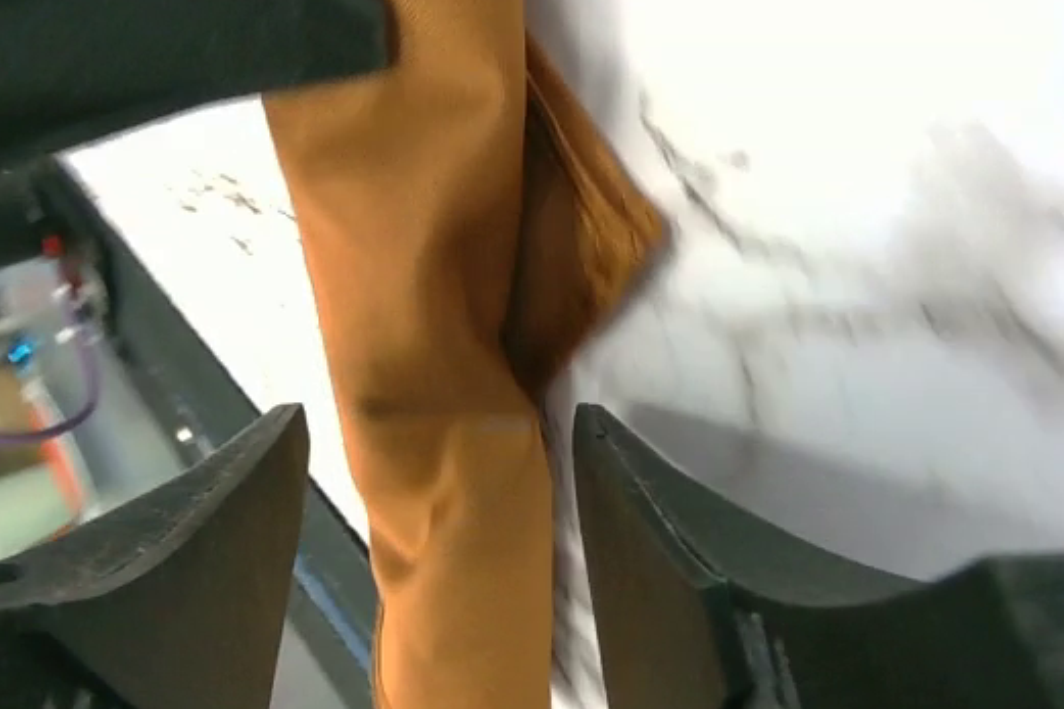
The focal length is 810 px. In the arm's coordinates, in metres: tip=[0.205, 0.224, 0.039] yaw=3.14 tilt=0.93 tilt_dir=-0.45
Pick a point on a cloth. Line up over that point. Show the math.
Cloth: at (476, 229)
Spot straight below the gripper: (459, 412)
Gap right in the picture ≈ 0.000 m
Gap up in the picture ≈ 0.036 m
Picture right, in the arm's axes = (cos(yaw), sin(yaw)) = (cos(3.14), sin(3.14)) = (-1.000, 0.002)
Picture up, in the arm's axes = (-sin(yaw), cos(yaw)) = (-0.002, -1.000)
Move = gap right · picture right + gap up · picture up = 0.000 · (-1.000, 0.002) + 0.036 · (-0.002, -1.000) = (0.000, -0.036) m
Target = tip + move = (0.205, 0.224) + (0.000, -0.036) = (0.205, 0.188) m
Distance to move = √(0.000² + (-0.036)²) = 0.036 m
Lined up before moving (within 0.02 m)? 0.036 ≥ 0.02, so no
